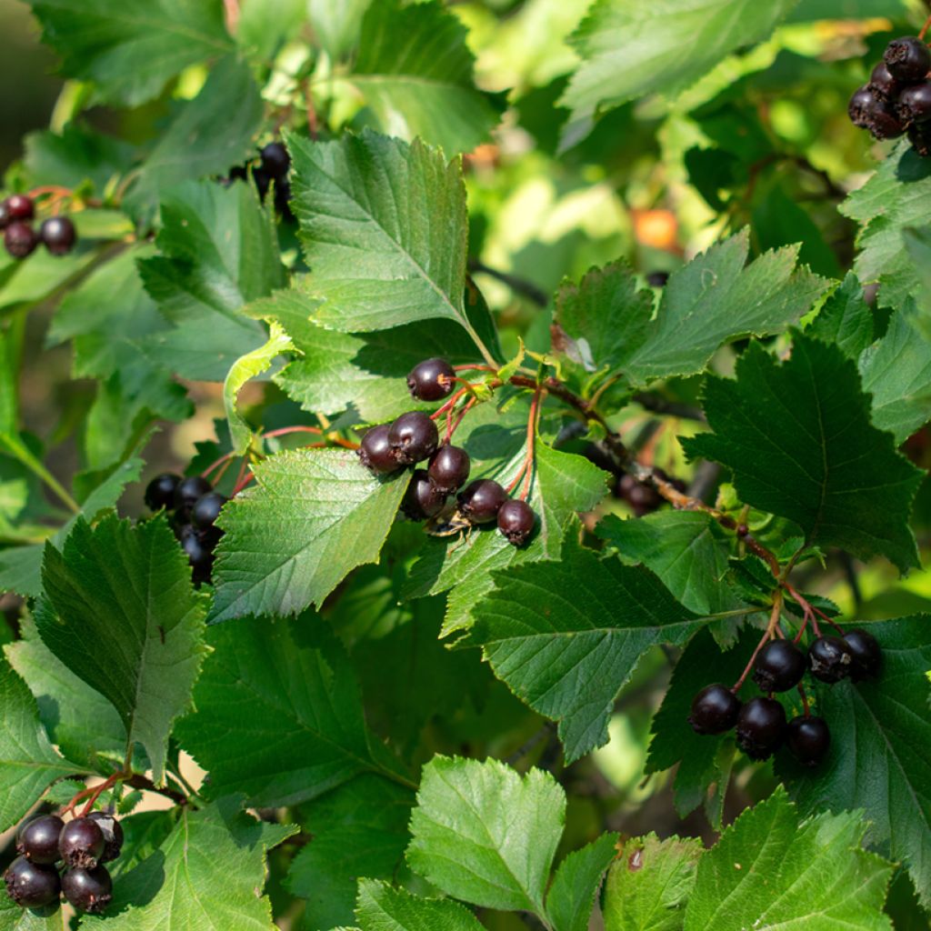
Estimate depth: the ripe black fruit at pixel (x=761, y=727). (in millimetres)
From the look of it, the ripe black fruit at pixel (x=761, y=727) is 297 mm from the camera.
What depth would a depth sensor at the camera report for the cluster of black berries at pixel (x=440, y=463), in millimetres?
The distance from the camera to the cluster of black berries at pixel (x=440, y=463) comes out to 312 mm.
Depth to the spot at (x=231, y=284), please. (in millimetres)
The estimated depth of the spot at (x=231, y=284) from the camera is 388 mm.
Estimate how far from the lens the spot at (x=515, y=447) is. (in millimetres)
The estimated depth of the spot at (x=515, y=447) from the camera is 333 mm.
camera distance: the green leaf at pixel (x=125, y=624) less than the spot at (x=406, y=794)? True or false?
True
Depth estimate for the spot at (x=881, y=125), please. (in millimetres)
Seen from the camera, the spot at (x=881, y=125) lies at a depth of 329 mm.
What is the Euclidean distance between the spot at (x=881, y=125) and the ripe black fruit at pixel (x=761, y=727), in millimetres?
The estimated distance from the ripe black fruit at pixel (x=761, y=727) to the spot at (x=881, y=125) is 121 mm.
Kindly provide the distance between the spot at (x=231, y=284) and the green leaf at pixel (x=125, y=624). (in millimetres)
The distance from the spot at (x=231, y=284) to the green leaf at pixel (x=125, y=624) is 103 mm.
